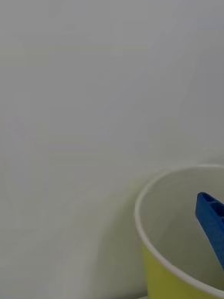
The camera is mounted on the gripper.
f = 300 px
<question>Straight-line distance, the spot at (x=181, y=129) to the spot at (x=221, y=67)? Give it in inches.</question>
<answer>3.5 in</answer>
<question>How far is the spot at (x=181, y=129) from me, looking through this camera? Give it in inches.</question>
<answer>15.8 in</answer>
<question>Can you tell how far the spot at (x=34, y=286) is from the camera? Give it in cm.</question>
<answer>45.8 cm</answer>
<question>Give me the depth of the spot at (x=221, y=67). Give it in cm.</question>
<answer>37.6 cm</answer>
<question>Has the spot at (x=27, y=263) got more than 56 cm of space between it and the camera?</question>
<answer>no</answer>
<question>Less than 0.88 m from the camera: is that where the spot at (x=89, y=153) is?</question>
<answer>yes</answer>
